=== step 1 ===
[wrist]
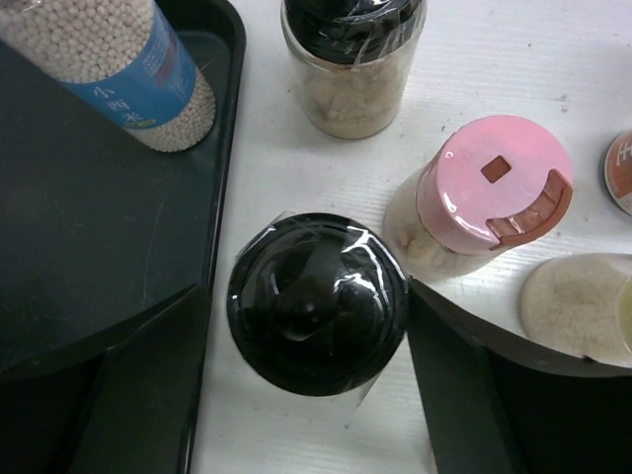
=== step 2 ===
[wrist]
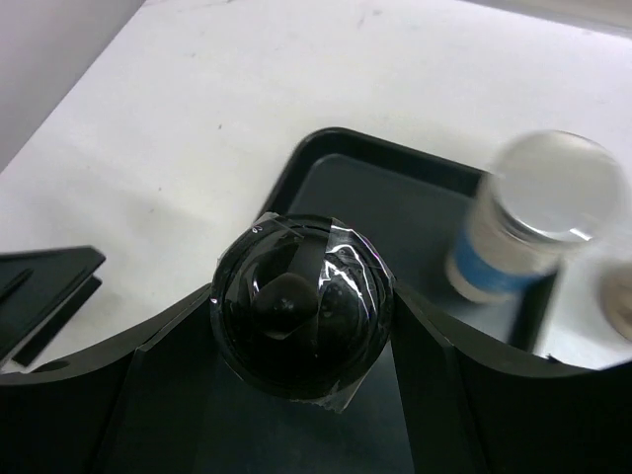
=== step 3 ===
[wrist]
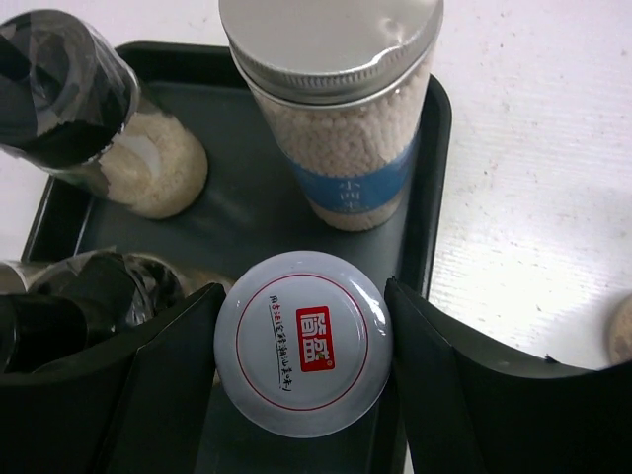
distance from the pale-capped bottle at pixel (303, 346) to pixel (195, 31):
10.2 inches
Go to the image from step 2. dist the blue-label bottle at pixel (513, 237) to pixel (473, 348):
4.8 inches
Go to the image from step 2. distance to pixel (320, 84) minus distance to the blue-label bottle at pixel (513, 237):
8.8 inches
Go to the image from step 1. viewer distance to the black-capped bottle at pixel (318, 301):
4.4 inches
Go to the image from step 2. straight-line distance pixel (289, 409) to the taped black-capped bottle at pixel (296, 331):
8.1 inches
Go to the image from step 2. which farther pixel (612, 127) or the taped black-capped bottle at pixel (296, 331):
Pixel (612, 127)
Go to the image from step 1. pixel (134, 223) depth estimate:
9.9 inches
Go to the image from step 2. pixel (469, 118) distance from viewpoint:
14.3 inches
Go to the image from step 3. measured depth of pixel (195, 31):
11.2 inches
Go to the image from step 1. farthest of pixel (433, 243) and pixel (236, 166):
Pixel (236, 166)
